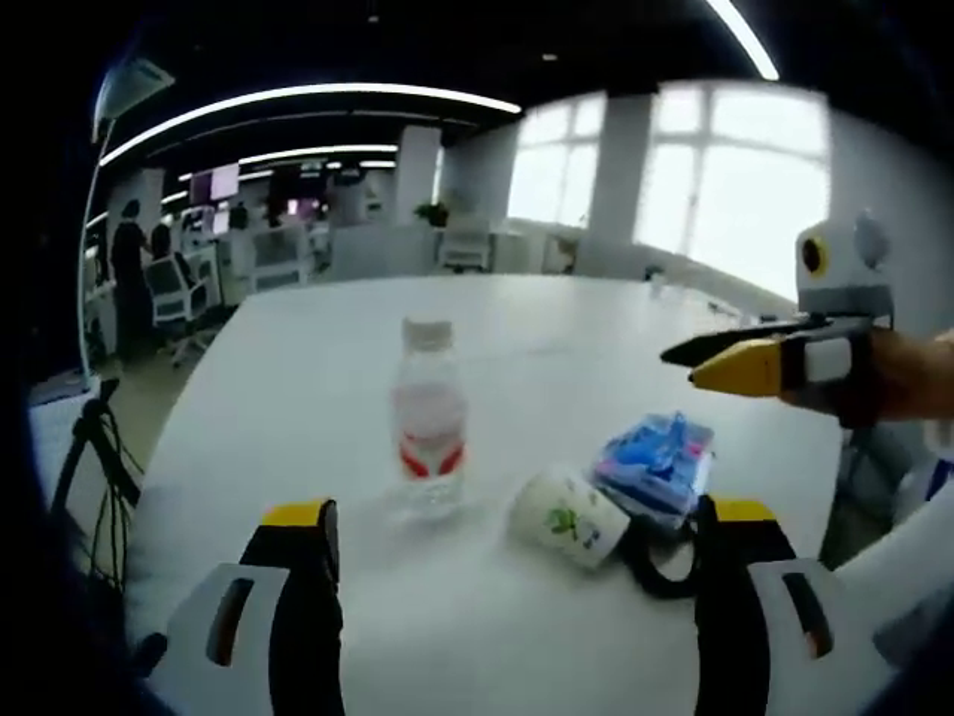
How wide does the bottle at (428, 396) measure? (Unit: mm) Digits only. 47
